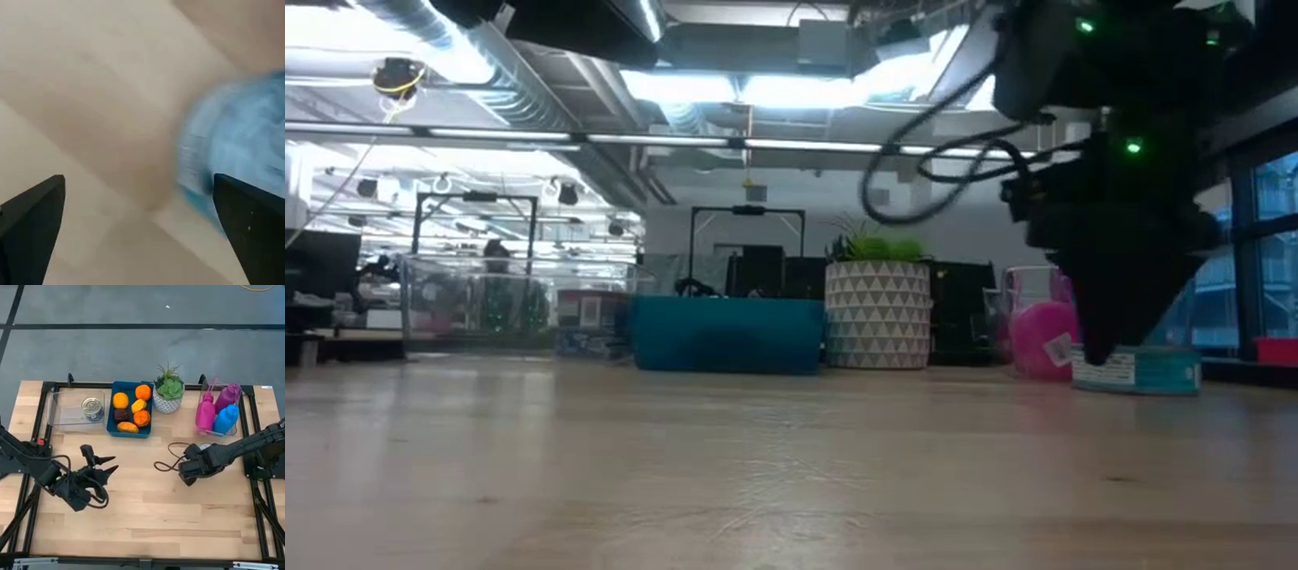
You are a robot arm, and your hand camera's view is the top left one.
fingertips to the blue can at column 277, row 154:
8 centimeters
